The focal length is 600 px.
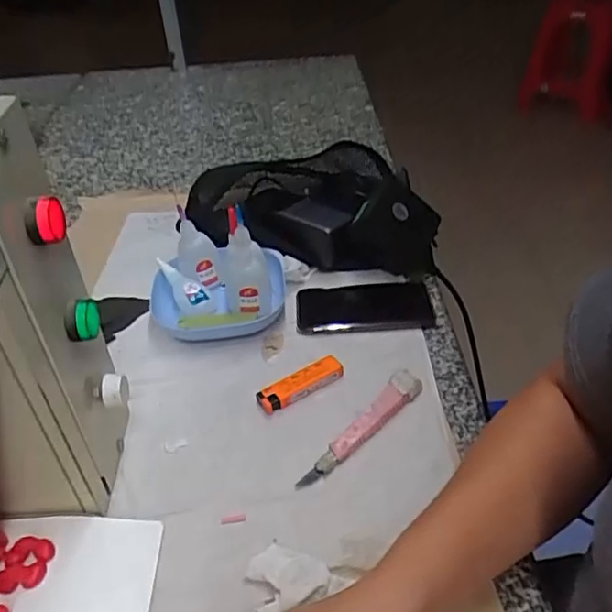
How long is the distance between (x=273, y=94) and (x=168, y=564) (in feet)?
2.955

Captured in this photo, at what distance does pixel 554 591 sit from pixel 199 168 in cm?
73.7

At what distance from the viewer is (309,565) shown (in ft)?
1.309

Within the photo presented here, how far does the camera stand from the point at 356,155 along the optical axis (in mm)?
859

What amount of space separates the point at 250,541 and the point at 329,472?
0.265 feet

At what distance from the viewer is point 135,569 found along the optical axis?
0.412 m

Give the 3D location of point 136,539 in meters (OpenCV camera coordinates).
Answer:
(-0.121, 0.167, 0.428)

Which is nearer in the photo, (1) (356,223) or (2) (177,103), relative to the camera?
(1) (356,223)

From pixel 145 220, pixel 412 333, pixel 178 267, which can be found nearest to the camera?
pixel 412 333

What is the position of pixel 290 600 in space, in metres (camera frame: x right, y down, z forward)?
(-0.010, 0.187, 0.380)

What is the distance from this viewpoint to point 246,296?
60.6cm

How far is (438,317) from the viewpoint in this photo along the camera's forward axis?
0.608m

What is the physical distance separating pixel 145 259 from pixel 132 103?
0.594 m

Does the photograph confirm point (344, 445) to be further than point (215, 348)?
No

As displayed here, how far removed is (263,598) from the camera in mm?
395

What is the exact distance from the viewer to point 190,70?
4.400 ft

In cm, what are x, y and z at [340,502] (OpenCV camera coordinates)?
(2.6, 14.8, 45.2)

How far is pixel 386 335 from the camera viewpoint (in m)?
0.591

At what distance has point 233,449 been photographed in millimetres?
497

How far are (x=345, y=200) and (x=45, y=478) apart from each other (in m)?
0.448

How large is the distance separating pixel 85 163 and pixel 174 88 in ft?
1.136

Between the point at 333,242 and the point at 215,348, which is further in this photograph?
the point at 333,242

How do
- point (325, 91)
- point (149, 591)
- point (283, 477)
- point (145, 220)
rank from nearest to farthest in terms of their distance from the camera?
point (149, 591) < point (283, 477) < point (145, 220) < point (325, 91)
